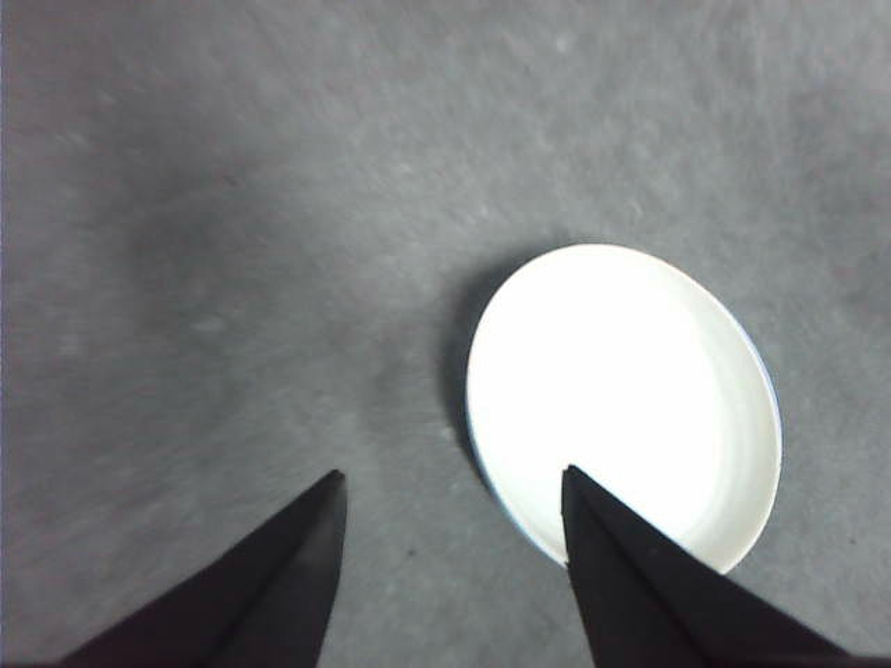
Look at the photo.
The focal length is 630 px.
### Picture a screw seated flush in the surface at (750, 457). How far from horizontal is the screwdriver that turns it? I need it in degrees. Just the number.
47

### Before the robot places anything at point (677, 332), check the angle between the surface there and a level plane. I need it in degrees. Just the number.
22

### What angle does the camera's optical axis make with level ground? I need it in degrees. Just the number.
68

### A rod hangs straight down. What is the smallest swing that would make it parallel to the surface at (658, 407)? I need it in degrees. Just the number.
89

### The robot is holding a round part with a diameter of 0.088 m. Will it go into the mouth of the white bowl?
yes

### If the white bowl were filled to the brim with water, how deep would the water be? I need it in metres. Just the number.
0.025

